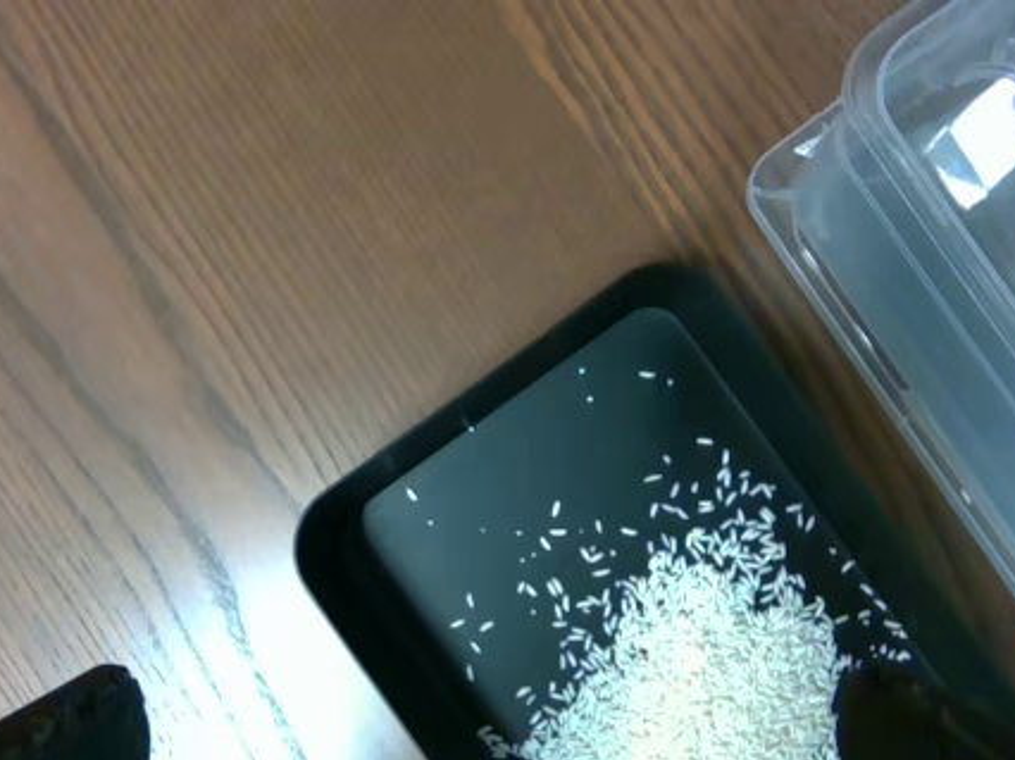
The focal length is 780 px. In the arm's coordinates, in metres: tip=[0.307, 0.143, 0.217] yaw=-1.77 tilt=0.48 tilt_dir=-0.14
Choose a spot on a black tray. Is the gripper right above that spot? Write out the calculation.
Black tray: at (422, 532)
Where the gripper would land: (500, 526)
Gap right in the picture ≈ -0.032 m
Gap up in the picture ≈ -0.002 m
Picture right, in the arm's axes = (cos(yaw), sin(yaw)) = (cos(-1.77), sin(-1.77)) = (-0.198, -0.980)
Picture up, in the arm's axes = (-sin(yaw), cos(yaw)) = (0.980, -0.198)
Move = gap right × picture right + gap up × picture up = -0.032 × (-0.198, -0.980) + (-0.002) × (0.980, -0.198) = (0.004, 0.032) m
New position = tip + move = (0.307, 0.143) + (0.004, 0.032) = (0.311, 0.175) m
Length of the move = √(0.004² + 0.032²) = 0.032 m
Lined up (within 0.02 m)? 0.032 ≥ 0.02, so no
